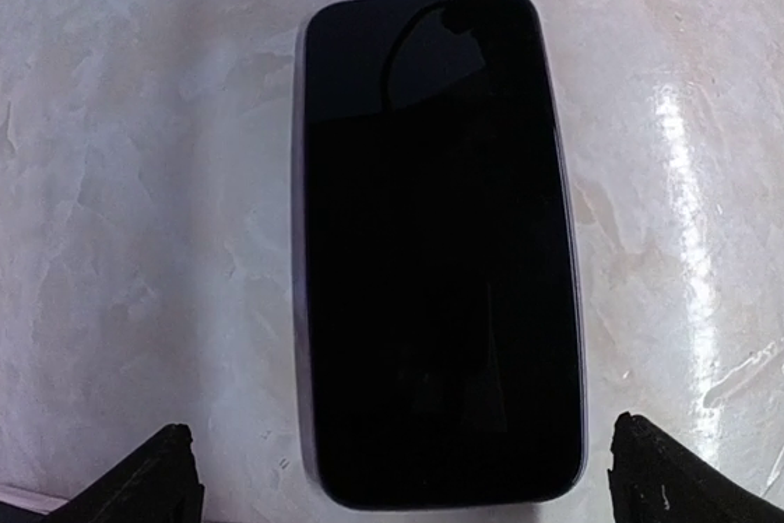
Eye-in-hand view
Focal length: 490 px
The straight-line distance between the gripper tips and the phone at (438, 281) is 4.6 cm.
